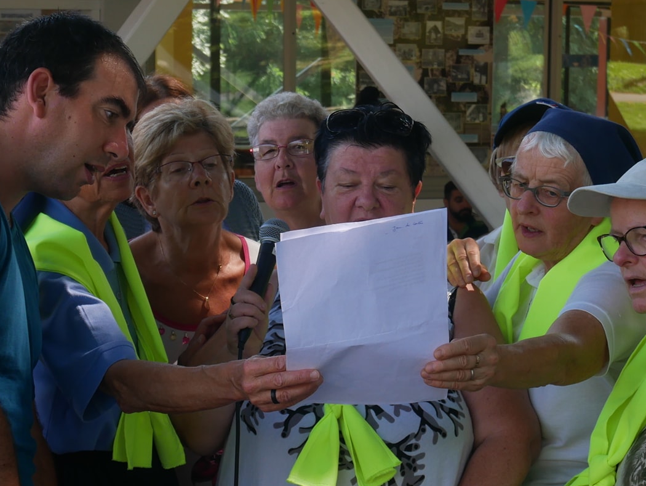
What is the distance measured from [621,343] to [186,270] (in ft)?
3.95

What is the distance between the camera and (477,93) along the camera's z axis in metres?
8.96

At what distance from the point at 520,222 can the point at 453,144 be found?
3.47 m

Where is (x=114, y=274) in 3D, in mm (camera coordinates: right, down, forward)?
(-508, 76, 2593)

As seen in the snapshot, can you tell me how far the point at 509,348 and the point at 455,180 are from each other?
4.07m

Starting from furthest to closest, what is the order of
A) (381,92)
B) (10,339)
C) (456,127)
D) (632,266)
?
(456,127) → (381,92) → (632,266) → (10,339)

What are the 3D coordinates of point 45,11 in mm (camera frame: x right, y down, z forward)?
(-1951, -1622, 7552)

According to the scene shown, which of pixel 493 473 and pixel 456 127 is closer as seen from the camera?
pixel 493 473

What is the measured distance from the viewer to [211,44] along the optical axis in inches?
322

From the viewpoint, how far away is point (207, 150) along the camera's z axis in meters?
2.86

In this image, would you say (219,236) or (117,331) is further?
(219,236)

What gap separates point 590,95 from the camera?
9.35 metres

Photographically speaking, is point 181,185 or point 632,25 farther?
point 632,25

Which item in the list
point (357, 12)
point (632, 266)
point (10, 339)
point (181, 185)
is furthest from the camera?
point (357, 12)

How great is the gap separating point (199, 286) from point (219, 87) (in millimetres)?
5345

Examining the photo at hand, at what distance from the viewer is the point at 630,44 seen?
9.42m

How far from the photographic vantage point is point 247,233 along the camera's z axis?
160 inches

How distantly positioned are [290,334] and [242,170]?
6.09m

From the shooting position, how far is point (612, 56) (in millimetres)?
9411

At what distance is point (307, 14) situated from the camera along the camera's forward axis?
27.7 feet

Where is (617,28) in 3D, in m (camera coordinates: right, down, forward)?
(2.50, -1.81, 9.39)

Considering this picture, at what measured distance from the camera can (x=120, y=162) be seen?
2.63 metres

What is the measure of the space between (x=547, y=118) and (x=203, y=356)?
104 centimetres
